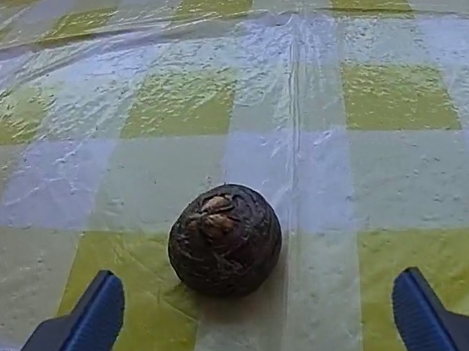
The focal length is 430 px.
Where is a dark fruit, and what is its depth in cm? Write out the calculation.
Location: (224, 243)
Edges: (185, 283), (266, 202)
Size in pixels = sqrt((266 - 185)^2 + (283 - 202)^2) = 115 px
Real size ≈ 3.9 cm
Depth = focal length * real size / size in pixels = 430 * 3.9 / 115 = 14.6 cm
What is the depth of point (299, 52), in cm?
24.7
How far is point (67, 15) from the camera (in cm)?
33.7
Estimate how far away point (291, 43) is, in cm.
25.5
